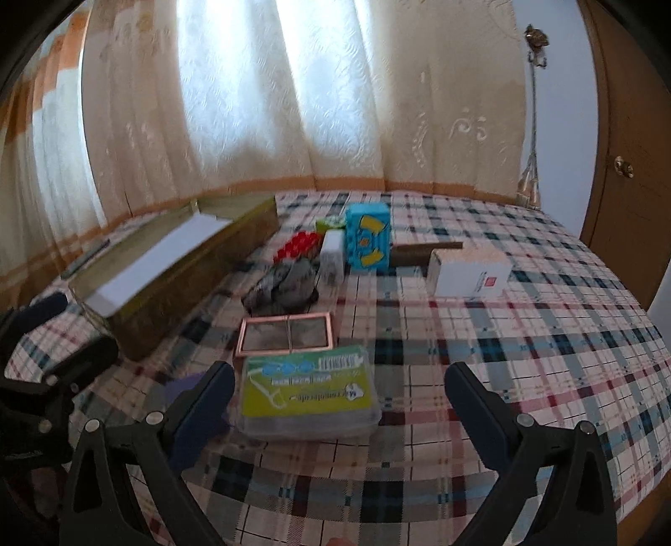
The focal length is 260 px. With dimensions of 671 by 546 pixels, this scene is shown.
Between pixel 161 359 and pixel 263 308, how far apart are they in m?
0.100

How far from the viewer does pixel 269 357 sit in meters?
0.150

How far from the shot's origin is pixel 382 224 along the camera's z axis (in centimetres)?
24.4

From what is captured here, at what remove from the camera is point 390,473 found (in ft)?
0.358

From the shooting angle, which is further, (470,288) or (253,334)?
(470,288)

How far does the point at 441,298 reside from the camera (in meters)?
0.225

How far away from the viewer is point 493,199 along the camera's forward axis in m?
0.471

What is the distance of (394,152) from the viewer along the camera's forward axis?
1.495 feet

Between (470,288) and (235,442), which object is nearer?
(235,442)

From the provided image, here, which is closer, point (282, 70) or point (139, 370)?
point (139, 370)

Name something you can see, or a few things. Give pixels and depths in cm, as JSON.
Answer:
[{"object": "green label", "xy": [308, 393], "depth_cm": 12.9}, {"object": "open gold tin", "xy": [176, 303], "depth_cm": 21.2}, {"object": "red brick", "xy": [296, 246], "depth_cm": 28.3}, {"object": "white box", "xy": [472, 273], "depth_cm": 20.5}, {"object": "brown bar", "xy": [424, 251], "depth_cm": 26.8}, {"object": "blue carton", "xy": [368, 237], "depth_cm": 25.2}]

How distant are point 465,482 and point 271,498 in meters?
0.104

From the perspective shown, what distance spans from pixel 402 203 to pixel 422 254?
0.218 meters

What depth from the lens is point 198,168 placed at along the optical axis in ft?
1.630

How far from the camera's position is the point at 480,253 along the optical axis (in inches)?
8.26

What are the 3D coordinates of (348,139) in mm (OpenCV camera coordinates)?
(20, -292, 442)

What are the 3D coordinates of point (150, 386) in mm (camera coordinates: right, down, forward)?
(-147, 75, 151)

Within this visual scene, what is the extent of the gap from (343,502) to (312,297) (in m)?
0.166
